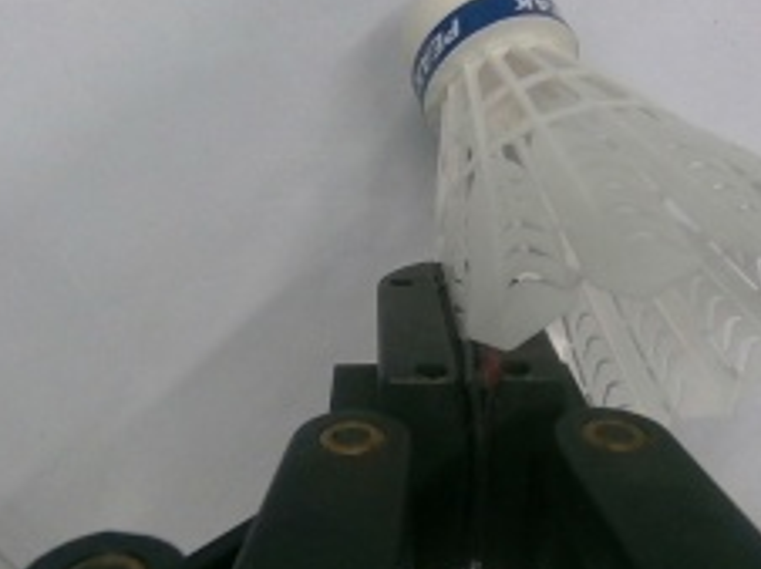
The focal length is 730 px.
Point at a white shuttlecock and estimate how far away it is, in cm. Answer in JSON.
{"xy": [634, 240], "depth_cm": 8.8}
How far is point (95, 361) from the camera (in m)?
0.135
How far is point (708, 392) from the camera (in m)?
0.105
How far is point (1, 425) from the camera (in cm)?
13.4
